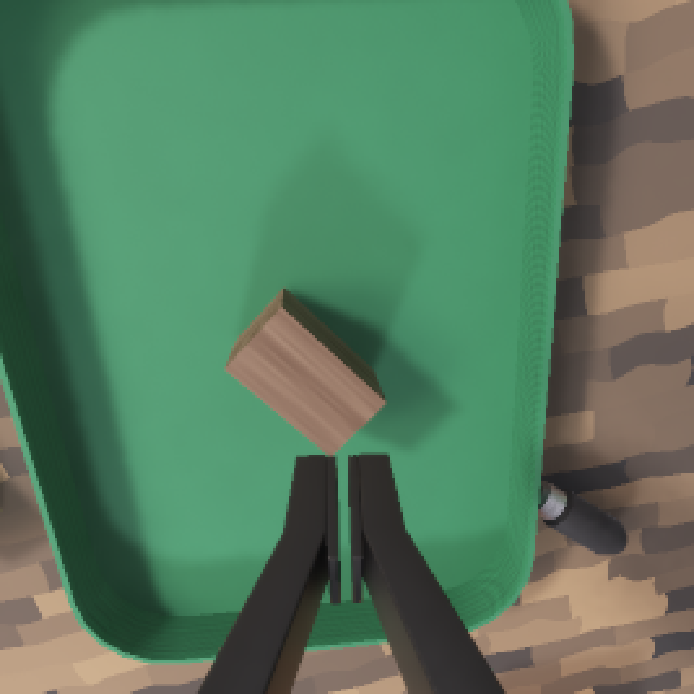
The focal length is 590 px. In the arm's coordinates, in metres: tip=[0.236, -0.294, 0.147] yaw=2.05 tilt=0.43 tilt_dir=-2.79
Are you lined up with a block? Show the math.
Block: pixel (305, 372)
Spot straight below the gripper: (328, 378)
Error right in the picture ≈ -0.008 m
Error up in the picture ≈ 0.003 m
Picture right, in the arm's axes = (cos(yaw), sin(yaw)) = (cos(2.05), sin(2.05)) = (-0.461, 0.887)
Picture up, in the arm's axes = (-sin(yaw), cos(yaw)) = (-0.887, -0.461)
Move = error right × picture right + error up × picture up = -0.008 × (-0.461, 0.887) + 0.003 × (-0.887, -0.461) = (0.001, -0.008) m
Target = tip + move = (0.236, -0.294) + (0.001, -0.008) = (0.237, -0.302) m
Distance to move = √(0.001² + (-0.008)²) = 0.008 m
Lined up (within 0.02 m)? 0.008 < 0.02, so yes
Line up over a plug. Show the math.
Plug: pixel (580, 521)
Spot straight below the gripper: (328, 378)
Error right in the picture ≈ 0.112 m
Error up in the picture ≈ -0.080 m
Picture right, in the arm's axes = (cos(yaw), sin(yaw)) = (cos(2.05), sin(2.05)) = (-0.461, 0.887)
Picture up, in the arm's axes = (-sin(yaw), cos(yaw)) = (-0.887, -0.461)
Move = error right × picture right + error up × picture up = 0.112 × (-0.461, 0.887) + (-0.080) × (-0.887, -0.461) = (0.019, 0.136) m
Target = tip + move = (0.236, -0.294) + (0.019, 0.136) = (0.255, -0.158) m
Distance to move = √(0.019² + 0.136²) = 0.137 m
Lined up before moving (within 0.02 m)? 0.137 ≥ 0.02, so no
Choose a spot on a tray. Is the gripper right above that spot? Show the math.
Tray: pixel (227, 185)
Spot straight below the gripper: (328, 378)
Error right in the picture ≈ -0.033 m
Error up in the picture ≈ 0.063 m
Picture right, in the arm's axes = (cos(yaw), sin(yaw)) = (cos(2.05), sin(2.05)) = (-0.461, 0.887)
Picture up, in the arm's axes = (-sin(yaw), cos(yaw)) = (-0.887, -0.461)
Move = error right × picture right + error up × picture up = -0.033 × (-0.461, 0.887) + 0.063 × (-0.887, -0.461) = (-0.041, -0.058) m
Target = tip + move = (0.236, -0.294) + (-0.041, -0.058) = (0.195, -0.352) m
Distance to move = √((-0.041)² + (-0.058)²) = 0.071 m
Lined up (within 0.02 m)? 0.071 ≥ 0.02, so no
